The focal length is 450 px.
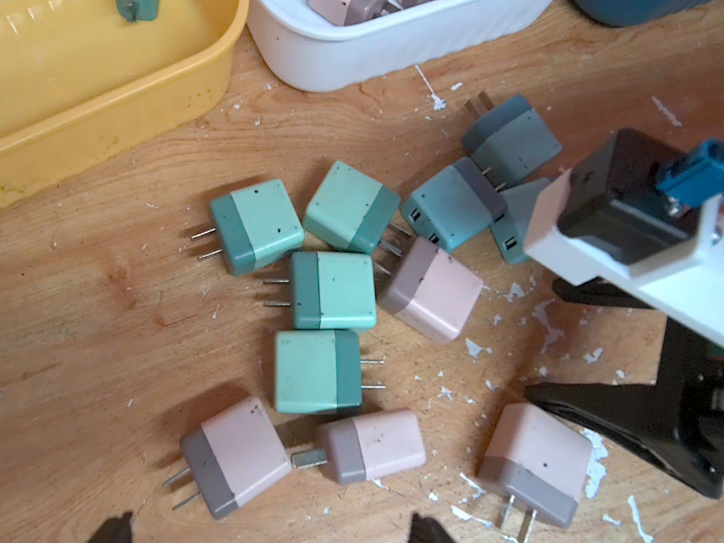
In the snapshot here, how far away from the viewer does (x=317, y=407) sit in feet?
0.753

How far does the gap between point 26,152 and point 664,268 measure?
274 millimetres

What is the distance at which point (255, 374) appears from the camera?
250mm

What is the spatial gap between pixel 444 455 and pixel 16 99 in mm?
331

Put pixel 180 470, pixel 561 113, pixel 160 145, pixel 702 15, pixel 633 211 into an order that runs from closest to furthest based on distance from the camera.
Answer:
pixel 633 211
pixel 180 470
pixel 160 145
pixel 561 113
pixel 702 15

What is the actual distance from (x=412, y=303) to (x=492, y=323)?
6.5 cm

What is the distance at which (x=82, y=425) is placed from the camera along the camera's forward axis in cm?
21.5

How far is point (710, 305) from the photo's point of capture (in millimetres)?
181

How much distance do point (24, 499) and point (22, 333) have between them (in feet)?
0.269

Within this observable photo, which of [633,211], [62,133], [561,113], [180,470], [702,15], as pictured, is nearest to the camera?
[633,211]

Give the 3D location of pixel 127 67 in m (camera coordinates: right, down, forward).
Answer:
(-0.157, -0.129, 0.280)

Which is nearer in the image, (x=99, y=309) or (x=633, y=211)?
(x=633, y=211)

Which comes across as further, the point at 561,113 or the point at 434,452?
the point at 561,113

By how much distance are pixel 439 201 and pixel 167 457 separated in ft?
0.676

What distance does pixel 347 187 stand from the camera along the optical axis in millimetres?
271

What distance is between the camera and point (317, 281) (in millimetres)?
249

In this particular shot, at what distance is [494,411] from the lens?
0.929 feet

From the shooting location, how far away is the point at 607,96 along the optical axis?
1.245ft

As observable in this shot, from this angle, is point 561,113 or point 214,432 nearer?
point 214,432

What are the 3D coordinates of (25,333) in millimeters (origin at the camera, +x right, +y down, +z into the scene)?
(-187, 32, 219)

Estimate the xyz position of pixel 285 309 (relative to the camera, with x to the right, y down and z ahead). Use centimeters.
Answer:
(-4.7, 2.1, 26.6)

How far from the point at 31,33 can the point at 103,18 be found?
4.8cm

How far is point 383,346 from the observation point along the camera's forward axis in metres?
0.276
